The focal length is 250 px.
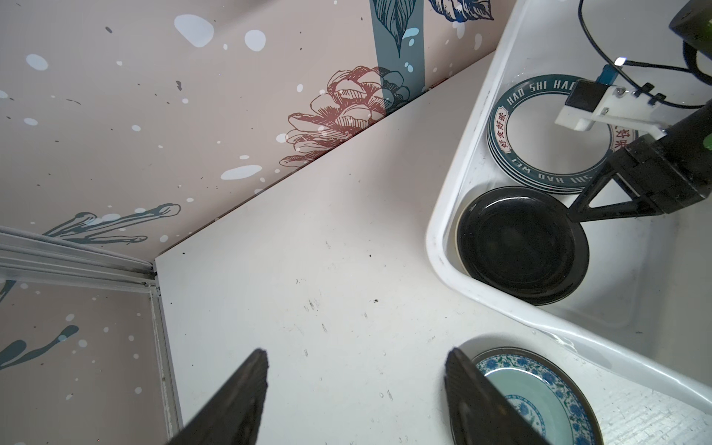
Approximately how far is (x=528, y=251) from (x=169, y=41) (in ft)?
1.575

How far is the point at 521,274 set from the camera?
12.74 inches

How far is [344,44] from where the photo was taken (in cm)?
35.1

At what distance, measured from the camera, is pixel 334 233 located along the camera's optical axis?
1.348ft

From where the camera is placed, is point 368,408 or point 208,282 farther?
point 208,282

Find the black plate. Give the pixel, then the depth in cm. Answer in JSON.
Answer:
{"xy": [520, 243], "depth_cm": 33.9}

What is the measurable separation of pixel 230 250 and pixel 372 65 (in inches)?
14.77

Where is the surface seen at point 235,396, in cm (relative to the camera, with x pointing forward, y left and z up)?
(7.1, 3.4, -4.8)

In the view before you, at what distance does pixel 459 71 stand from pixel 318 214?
0.378 meters

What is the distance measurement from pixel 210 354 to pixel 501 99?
1.910 ft

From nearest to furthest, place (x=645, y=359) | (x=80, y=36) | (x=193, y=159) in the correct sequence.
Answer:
1. (x=645, y=359)
2. (x=80, y=36)
3. (x=193, y=159)

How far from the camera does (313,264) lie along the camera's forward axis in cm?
40.1

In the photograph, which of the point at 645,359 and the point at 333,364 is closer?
the point at 645,359

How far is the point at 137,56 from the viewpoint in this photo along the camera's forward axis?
0.836 ft

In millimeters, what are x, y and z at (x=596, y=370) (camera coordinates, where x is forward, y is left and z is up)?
(295, -286, -170)

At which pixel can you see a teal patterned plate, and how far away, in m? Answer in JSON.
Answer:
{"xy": [540, 393], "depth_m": 0.294}

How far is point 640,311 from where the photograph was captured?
0.302 metres

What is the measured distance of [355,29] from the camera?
34.4 centimetres

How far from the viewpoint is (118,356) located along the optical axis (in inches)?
15.48
